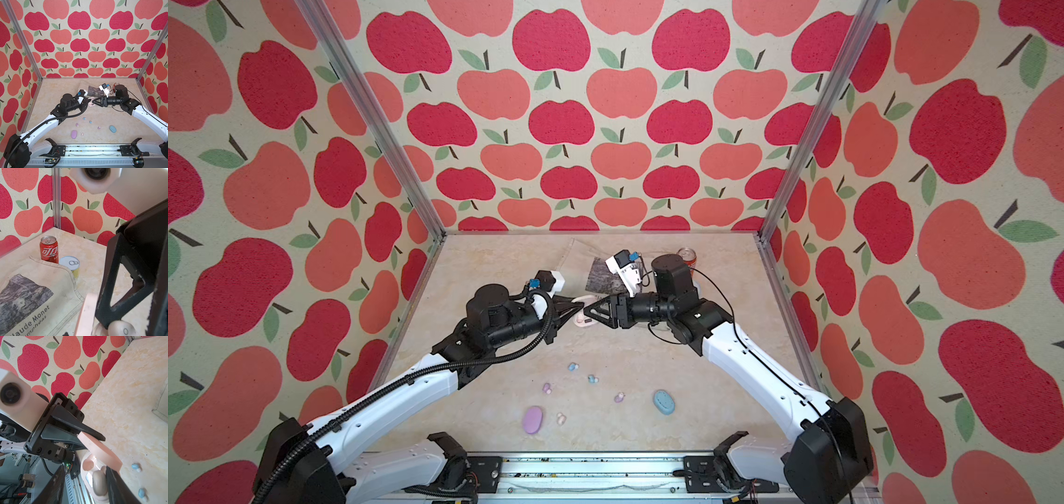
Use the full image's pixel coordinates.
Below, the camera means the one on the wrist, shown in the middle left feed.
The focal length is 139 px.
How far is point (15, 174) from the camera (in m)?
0.574
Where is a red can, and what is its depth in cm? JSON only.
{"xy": [49, 249], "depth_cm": 47.5}
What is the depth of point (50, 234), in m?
0.759
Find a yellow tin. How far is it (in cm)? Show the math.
Location: (70, 265)
Edges: (63, 257), (79, 271)
Span in pixels = sqrt((79 - 63)^2 + (271 - 257)^2) = 21 px
Actual span ≈ 7.7 cm
Depth = focal length * actual span / span in pixels = 139 * 7.7 / 21 = 51.0 cm
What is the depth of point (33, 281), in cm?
41.1
